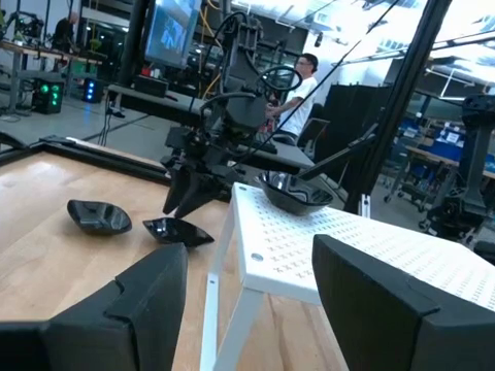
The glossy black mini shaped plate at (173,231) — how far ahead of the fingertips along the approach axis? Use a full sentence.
Looking down the gripper's axis, the fingertips are behind the glossy black mini shaped plate at (173,231) by 35.3 cm.
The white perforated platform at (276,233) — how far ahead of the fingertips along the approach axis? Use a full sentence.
Looking down the gripper's axis, the fingertips are behind the white perforated platform at (276,233) by 17.0 cm.
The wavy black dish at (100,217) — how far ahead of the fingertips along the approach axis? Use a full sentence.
Looking down the gripper's axis, the fingertips are behind the wavy black dish at (100,217) by 33.3 cm.
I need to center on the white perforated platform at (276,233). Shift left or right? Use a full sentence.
In the photo, the white perforated platform at (276,233) is found to the right of the gripper.
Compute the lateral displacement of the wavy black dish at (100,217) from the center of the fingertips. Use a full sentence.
Relative to the jaws, the side-to-side position of the wavy black dish at (100,217) is 17.5 cm left.
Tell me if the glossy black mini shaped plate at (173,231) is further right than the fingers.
nope
